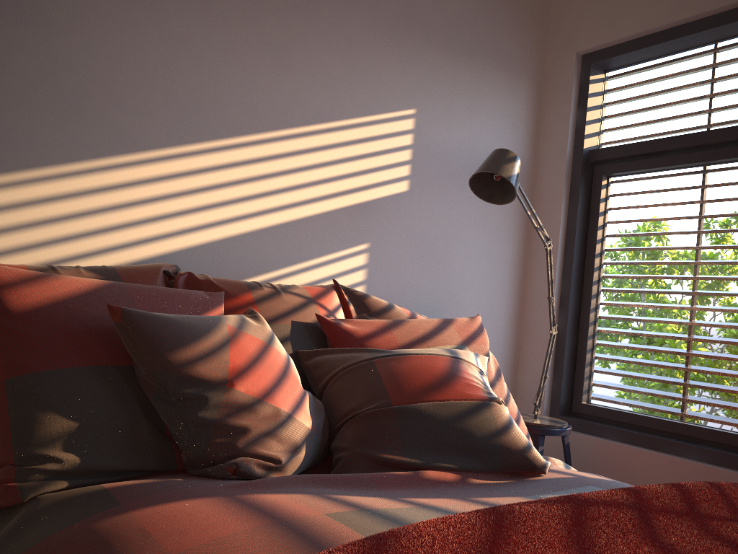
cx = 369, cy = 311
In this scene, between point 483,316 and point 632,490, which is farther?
point 483,316

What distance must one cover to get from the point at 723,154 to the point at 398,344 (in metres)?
1.77

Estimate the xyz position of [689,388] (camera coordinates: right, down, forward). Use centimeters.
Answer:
(145, 35, 290)

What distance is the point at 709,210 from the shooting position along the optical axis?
9.44 feet

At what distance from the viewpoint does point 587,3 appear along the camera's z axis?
3.27 m

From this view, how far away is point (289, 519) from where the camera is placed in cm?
112

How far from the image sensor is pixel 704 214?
2896 millimetres

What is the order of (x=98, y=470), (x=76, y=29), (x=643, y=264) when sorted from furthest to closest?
(x=643, y=264) → (x=76, y=29) → (x=98, y=470)

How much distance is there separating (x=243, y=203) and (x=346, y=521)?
1.60 m

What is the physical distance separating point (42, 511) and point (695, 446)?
8.30 feet

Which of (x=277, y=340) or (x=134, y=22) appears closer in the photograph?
(x=277, y=340)

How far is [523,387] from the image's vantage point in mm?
3429

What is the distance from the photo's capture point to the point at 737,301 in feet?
9.04

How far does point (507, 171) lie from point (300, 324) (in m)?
0.99

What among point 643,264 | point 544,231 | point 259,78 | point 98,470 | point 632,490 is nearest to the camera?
point 632,490

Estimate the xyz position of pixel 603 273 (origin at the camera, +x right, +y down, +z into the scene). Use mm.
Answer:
(1208, -201, 3285)

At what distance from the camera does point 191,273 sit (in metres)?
2.12

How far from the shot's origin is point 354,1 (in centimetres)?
270

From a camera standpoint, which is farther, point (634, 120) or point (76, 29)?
point (634, 120)

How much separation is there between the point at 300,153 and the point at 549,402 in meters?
1.82

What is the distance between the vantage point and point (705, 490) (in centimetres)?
134

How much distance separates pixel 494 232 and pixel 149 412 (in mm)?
2206

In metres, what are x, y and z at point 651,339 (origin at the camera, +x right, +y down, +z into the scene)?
(1.35, 0.13, 3.06)
